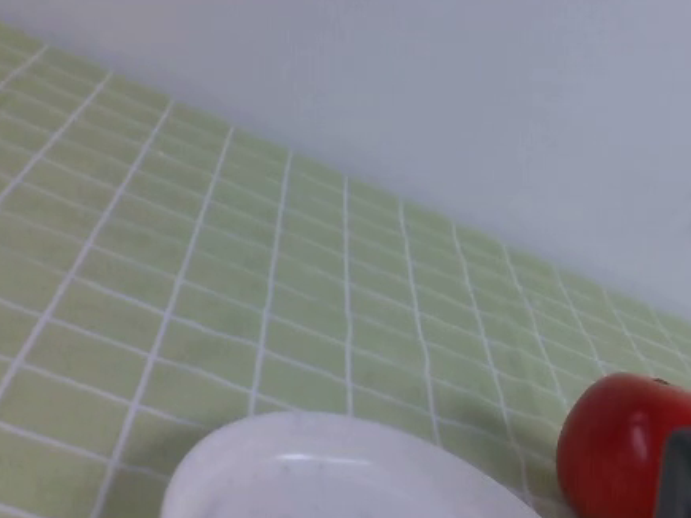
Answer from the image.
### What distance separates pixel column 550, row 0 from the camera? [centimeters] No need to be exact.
71

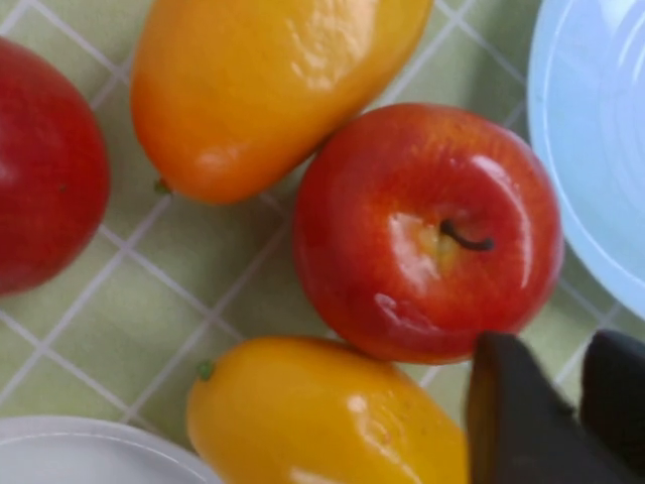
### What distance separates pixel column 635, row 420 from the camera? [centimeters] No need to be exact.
10

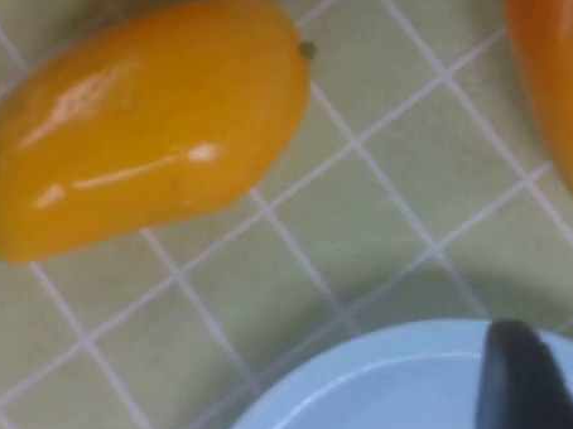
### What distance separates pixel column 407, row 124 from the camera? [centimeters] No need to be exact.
29

